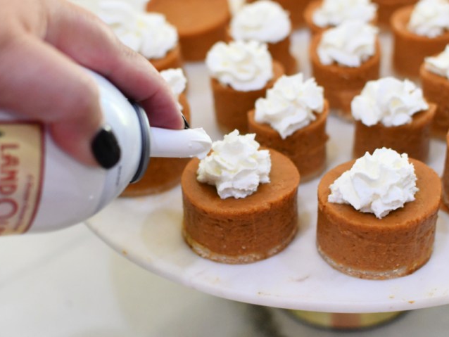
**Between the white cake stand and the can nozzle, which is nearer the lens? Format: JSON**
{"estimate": "can nozzle"}

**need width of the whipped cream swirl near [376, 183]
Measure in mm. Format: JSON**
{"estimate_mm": 39}

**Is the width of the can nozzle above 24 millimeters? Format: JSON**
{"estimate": false}

